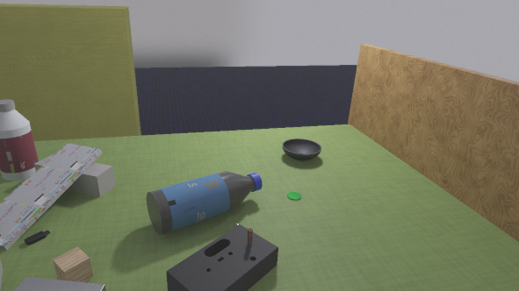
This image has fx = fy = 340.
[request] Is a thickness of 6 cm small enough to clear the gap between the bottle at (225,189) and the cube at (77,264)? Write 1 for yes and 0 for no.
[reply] 1
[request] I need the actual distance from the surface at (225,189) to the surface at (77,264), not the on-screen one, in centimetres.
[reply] 21
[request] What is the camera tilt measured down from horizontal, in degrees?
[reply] 24
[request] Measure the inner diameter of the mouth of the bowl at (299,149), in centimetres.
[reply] 8
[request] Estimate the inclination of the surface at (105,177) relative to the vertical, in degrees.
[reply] 1
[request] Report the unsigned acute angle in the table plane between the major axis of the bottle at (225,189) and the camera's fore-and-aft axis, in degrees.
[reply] 53
